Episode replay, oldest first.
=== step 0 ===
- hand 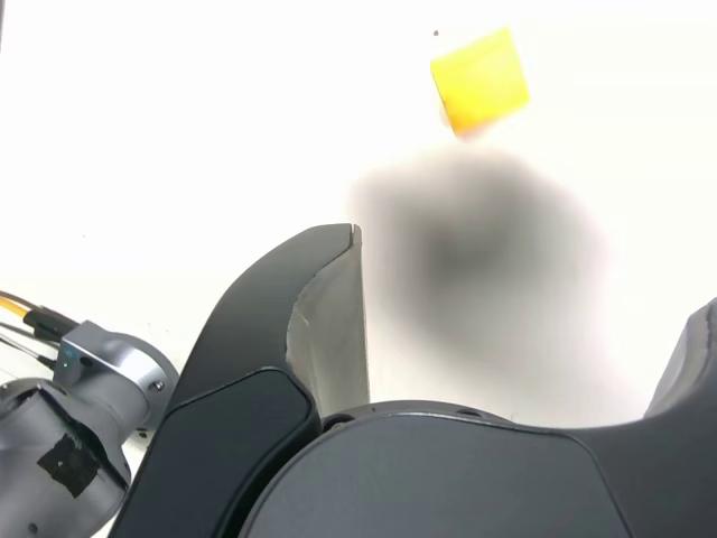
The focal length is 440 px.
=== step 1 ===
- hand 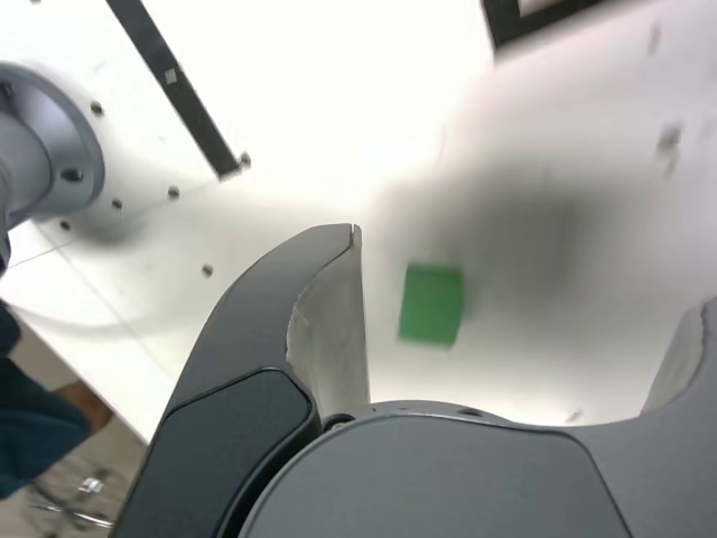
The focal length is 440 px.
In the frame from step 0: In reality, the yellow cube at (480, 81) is 44 mm wide.
